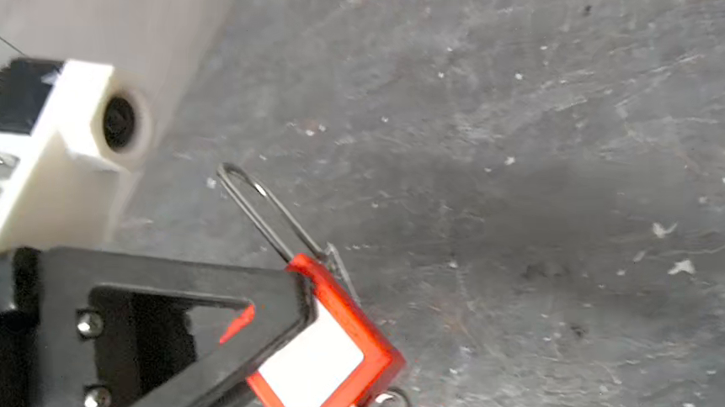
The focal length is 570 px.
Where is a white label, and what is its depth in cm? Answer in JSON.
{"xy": [310, 366], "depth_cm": 17.0}
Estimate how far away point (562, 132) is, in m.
0.38
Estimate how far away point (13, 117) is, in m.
0.20
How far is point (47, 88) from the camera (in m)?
0.20
